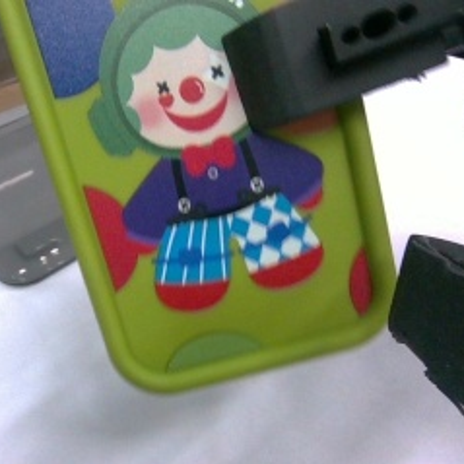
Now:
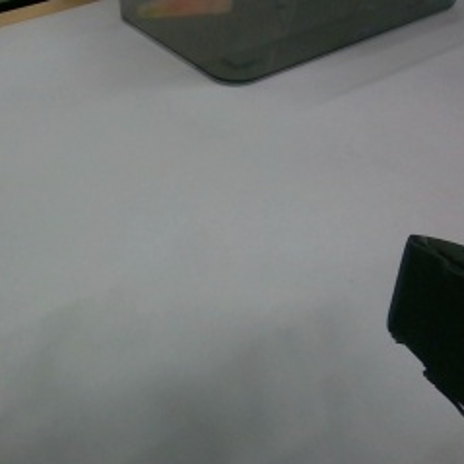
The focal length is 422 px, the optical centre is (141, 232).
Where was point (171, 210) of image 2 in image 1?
out of view
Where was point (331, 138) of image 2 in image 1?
[106, 373]
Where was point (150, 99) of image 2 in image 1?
out of view
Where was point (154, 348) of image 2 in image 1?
out of view
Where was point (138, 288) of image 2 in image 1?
out of view
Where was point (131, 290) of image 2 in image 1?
out of view
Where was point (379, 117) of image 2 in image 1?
hidden
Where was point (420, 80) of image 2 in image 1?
hidden
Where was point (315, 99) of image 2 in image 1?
hidden
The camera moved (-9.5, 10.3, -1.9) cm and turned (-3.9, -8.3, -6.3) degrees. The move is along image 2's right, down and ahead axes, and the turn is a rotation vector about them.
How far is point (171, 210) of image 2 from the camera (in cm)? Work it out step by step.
Match in image 1: out of view, so can't triangulate
Depth by eye ~ 19.5 cm
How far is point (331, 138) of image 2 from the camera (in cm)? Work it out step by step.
Match in image 1: (106, 373)
Lens distortion: small
Corrected for the turn = (106, 373) rotated by (3.9, 8.3, 6.3) degrees = (154, 340)
Shift in y = 340 - 138 = 202 px
Pixels from centre = 340 - 232 = 108 px
Depth = (focal length * move down - pixels from centre * move ahead) / shift = (422 * 10.3 - 108 * (-1.9)) / 202 = (4346.6 - (-205.2)) / 202 = 4551.8 / 202 = 22.5 cm
